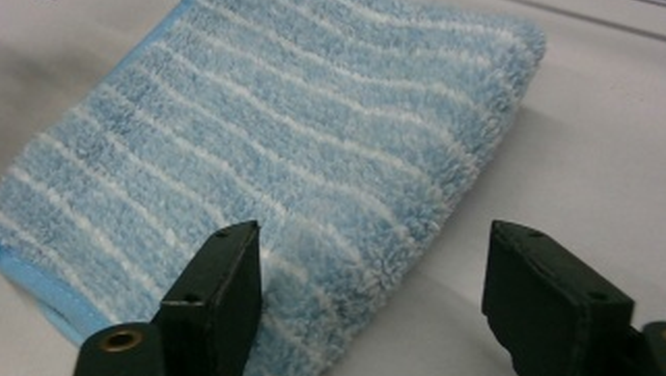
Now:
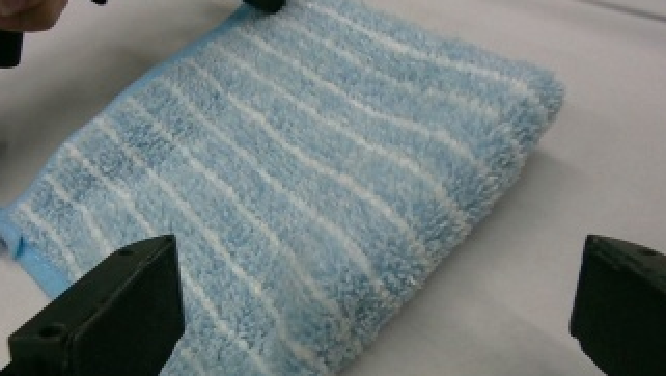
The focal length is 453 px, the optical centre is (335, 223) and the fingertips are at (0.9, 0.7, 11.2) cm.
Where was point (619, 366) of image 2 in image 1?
[509, 337]
